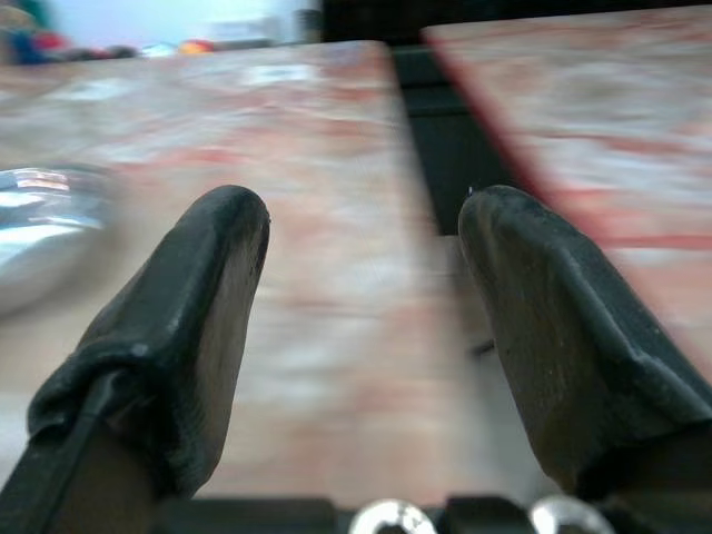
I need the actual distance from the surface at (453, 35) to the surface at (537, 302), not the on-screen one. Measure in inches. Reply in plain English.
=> The distance from the surface at (453, 35) to the surface at (537, 302) is 36.5 in.
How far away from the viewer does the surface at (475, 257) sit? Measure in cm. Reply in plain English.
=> The surface at (475, 257) appears at a camera distance of 9.4 cm.
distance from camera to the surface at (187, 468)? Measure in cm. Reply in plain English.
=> From the lens, the surface at (187, 468) is about 6.3 cm away.
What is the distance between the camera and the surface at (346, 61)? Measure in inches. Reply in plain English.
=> The camera is separated from the surface at (346, 61) by 31.4 in.
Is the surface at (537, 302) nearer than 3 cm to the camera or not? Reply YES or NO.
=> NO
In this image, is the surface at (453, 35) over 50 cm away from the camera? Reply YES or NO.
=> YES
